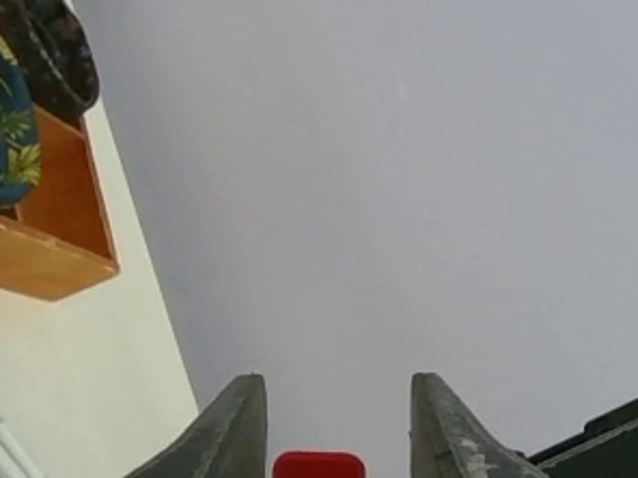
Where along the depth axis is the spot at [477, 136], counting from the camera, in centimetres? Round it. 67 centimetres
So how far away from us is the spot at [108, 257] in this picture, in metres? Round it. 0.48 metres
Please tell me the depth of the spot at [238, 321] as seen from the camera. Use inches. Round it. 28 inches
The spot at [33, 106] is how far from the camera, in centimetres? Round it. 42 centimetres
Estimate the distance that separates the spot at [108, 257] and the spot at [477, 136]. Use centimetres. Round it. 32 centimetres
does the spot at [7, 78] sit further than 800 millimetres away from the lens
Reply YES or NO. NO
